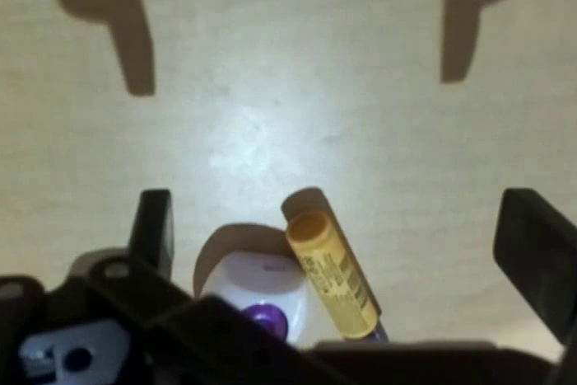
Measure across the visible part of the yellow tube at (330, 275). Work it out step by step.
True size ≈ 1.6 cm
Endpoints: (313, 286), (355, 262)
Apparent size = √((355 − 313)² + (286 − 262)²) = 48 px
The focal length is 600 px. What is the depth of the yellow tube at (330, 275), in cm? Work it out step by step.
Distance = focal length × true size / apparent size = 600 × 1.6 / 48 = 20.0 cm
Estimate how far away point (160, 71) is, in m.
0.178
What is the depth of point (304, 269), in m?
0.215
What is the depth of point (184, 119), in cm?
18.7
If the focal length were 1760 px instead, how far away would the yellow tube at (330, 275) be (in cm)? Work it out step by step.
Distance = focal length × true size / apparent size = 1760 × 1.6 / 48 = 58.7 cm
